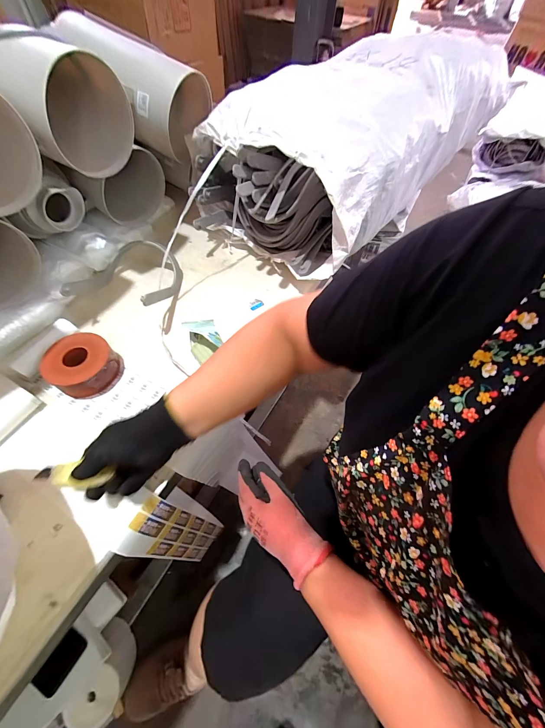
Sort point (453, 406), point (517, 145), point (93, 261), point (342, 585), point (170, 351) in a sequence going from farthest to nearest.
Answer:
point (517, 145) > point (93, 261) > point (170, 351) > point (342, 585) > point (453, 406)

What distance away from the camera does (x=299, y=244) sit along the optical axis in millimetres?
629

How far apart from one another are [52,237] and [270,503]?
2.257 feet

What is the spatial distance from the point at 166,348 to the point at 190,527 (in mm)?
317

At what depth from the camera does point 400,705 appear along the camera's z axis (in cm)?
23.1

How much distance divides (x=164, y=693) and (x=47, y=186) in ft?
3.27

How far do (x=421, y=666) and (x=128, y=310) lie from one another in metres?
0.65

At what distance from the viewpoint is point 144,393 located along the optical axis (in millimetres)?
461

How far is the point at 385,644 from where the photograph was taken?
0.26m

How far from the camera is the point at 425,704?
0.23 meters

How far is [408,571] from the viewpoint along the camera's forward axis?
0.708ft

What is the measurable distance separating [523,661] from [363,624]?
0.17 meters

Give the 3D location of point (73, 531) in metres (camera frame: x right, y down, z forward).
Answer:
(-0.260, 0.218, 0.360)

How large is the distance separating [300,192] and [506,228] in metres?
0.44

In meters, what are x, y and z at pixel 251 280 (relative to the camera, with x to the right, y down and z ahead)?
(-0.047, -0.189, 0.628)

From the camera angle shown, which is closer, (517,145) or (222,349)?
(222,349)

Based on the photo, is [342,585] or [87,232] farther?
[87,232]

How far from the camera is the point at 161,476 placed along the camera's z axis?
1.280 ft

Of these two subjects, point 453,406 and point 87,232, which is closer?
point 453,406

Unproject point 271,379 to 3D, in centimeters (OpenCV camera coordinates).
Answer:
(-0.1, 2.0, 34.4)

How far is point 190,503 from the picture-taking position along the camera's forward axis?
0.64 m

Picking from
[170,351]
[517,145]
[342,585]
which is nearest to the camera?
[342,585]

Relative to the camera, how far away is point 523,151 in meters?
1.55
